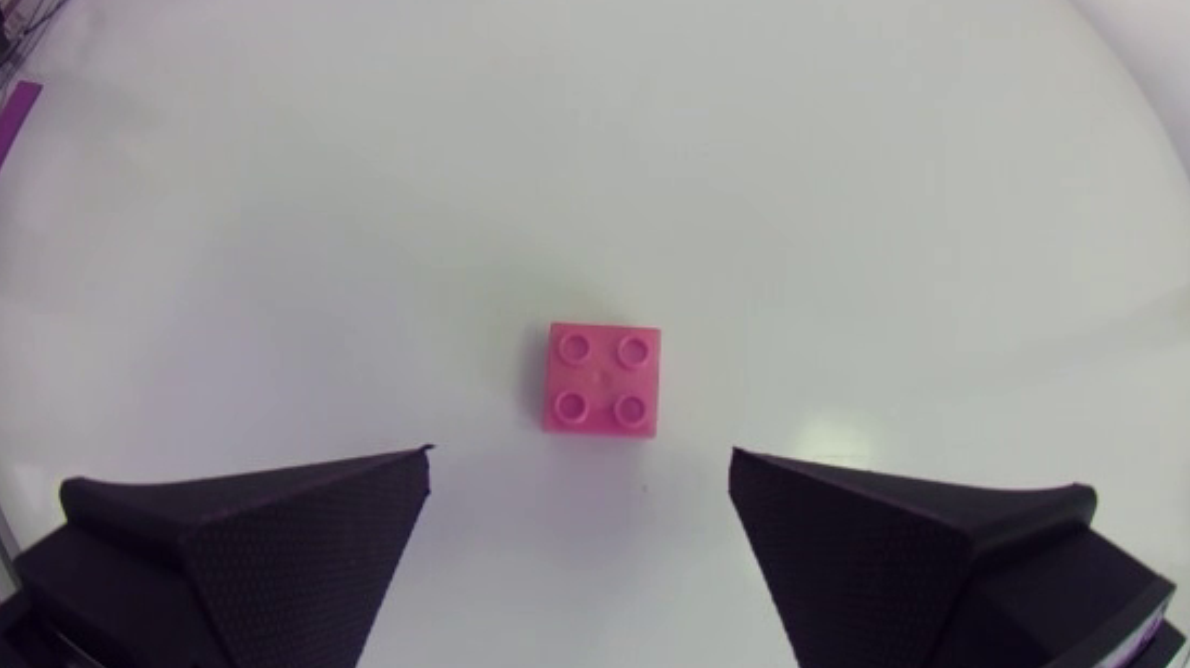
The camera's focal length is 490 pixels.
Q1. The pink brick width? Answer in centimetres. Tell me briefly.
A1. Edge to edge, the pink brick spans 3 cm.

